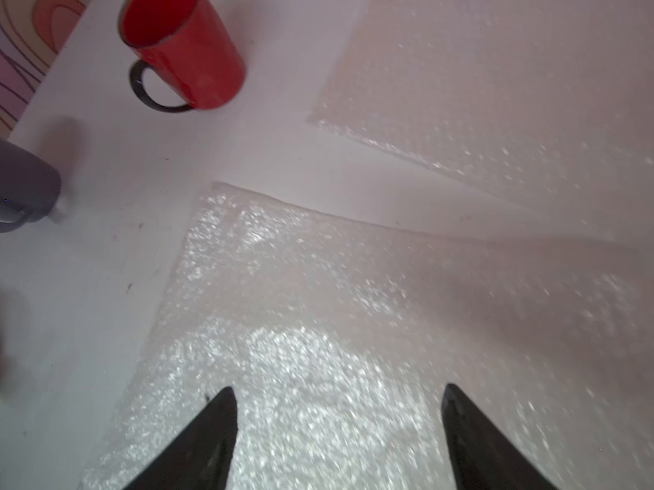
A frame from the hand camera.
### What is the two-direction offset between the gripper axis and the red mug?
0.156 meters left and 0.133 meters up

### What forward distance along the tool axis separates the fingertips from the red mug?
~0.243 meters

